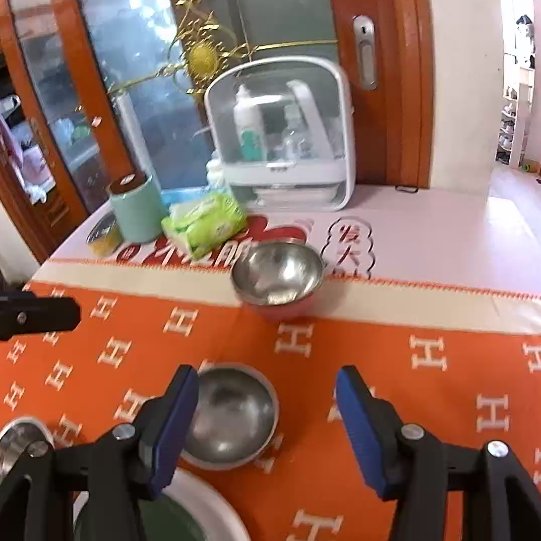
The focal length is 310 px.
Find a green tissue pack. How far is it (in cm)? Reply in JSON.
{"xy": [196, 226], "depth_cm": 51.8}
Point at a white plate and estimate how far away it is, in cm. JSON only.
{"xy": [230, 540], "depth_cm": 21.6}
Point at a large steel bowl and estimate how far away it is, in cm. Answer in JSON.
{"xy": [278, 277], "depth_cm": 42.2}
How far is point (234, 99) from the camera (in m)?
0.491
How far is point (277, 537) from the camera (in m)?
0.226
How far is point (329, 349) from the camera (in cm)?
37.1
